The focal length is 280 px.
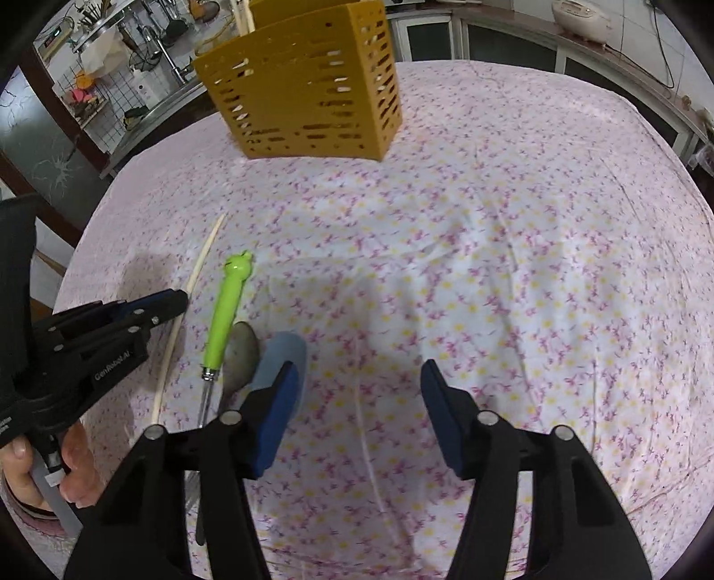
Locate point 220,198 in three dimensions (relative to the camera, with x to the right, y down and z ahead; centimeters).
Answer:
(-13.1, -9.0, 22.8)

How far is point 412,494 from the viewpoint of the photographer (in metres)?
0.105

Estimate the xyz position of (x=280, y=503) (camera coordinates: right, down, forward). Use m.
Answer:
(-0.042, 0.114, 0.113)

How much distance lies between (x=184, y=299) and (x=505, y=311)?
0.213m

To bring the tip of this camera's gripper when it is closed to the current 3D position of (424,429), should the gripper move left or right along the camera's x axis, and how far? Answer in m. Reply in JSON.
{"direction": "right", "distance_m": 0.031}

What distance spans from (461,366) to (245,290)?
141 millimetres

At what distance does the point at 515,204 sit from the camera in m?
0.159

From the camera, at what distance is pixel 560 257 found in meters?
0.136

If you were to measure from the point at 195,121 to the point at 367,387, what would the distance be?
3.452 ft

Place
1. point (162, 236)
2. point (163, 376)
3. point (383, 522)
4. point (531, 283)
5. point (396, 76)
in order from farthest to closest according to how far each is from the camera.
point (162, 236)
point (396, 76)
point (163, 376)
point (531, 283)
point (383, 522)

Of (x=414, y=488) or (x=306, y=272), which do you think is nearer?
(x=414, y=488)

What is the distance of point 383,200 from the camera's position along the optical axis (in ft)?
0.599

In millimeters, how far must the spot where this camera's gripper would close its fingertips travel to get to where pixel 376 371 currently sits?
11

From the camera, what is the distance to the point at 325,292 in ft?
0.527

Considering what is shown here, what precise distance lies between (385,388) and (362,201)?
124 mm

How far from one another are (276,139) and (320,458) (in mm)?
251

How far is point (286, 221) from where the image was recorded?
7.61 inches

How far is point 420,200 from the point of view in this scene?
0.577ft

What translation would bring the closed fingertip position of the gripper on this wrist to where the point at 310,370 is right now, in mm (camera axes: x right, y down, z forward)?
(-27, 5, 14)

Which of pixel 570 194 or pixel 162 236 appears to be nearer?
pixel 570 194

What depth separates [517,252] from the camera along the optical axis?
0.144 metres

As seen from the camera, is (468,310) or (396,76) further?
(396,76)

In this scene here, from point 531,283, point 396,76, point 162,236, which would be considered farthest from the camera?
point 162,236

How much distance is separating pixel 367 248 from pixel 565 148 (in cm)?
21.3

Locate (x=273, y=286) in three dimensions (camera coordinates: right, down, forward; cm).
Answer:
(-5.4, -0.4, 17.0)

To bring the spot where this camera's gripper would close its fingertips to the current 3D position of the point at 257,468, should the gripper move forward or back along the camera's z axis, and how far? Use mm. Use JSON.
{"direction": "back", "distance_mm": 68}

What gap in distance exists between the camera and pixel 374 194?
0.611 ft
